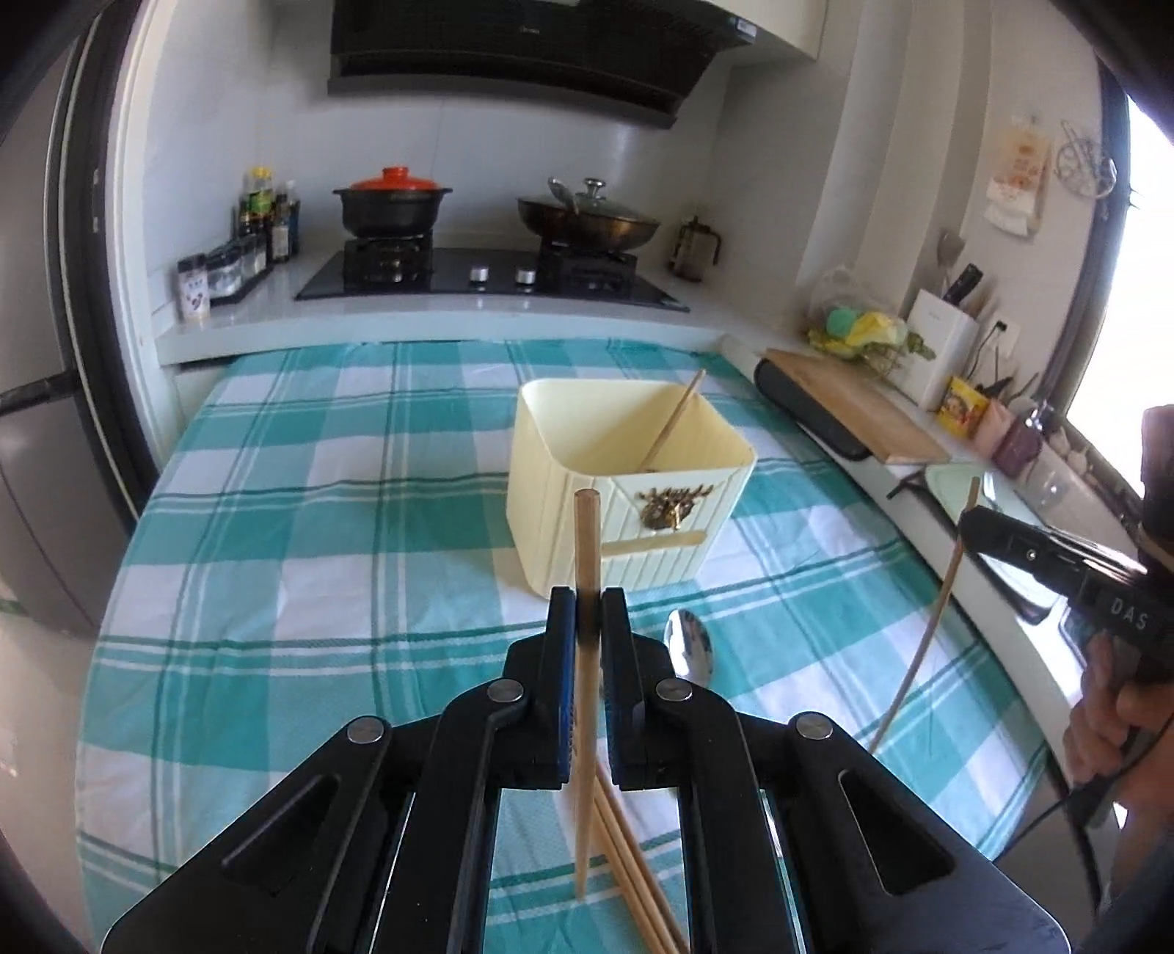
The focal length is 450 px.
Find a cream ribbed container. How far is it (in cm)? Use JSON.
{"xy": [558, 485], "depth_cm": 27.6}
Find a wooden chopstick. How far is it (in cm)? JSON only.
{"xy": [585, 529], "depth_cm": 13.6}
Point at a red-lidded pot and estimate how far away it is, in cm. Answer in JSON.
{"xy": [393, 202], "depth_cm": 67.4}
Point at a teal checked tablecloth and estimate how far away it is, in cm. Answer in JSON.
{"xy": [331, 514], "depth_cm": 36.0}
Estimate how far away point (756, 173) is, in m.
0.91
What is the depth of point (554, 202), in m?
0.77
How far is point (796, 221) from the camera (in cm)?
83.5
